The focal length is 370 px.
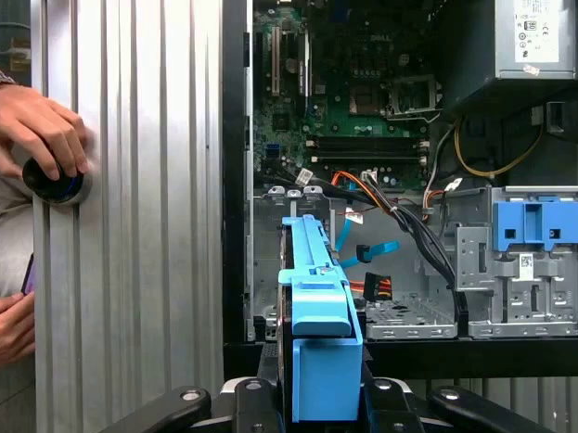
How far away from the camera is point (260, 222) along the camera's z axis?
1.633 feet

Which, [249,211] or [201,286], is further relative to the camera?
[201,286]

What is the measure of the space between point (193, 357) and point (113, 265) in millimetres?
166

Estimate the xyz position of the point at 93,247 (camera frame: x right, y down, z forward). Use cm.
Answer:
(-26.6, 4.2, 49.6)

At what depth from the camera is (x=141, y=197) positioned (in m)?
0.499

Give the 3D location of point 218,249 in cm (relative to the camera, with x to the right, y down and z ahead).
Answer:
(-9.6, 4.6, 50.2)

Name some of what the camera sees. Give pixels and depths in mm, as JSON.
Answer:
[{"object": "disk", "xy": [318, 336], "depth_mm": 105}]

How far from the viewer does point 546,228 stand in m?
0.337

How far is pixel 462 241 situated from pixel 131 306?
0.419m

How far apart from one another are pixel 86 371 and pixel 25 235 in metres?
0.358

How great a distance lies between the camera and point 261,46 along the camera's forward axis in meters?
0.483

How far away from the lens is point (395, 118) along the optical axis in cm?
48.7

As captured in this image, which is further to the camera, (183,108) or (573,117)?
(183,108)

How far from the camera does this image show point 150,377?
49.6cm

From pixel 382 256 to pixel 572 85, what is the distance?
0.914 feet

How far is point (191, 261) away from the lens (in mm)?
501

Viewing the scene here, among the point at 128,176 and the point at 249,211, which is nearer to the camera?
the point at 249,211

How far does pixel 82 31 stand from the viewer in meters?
0.500
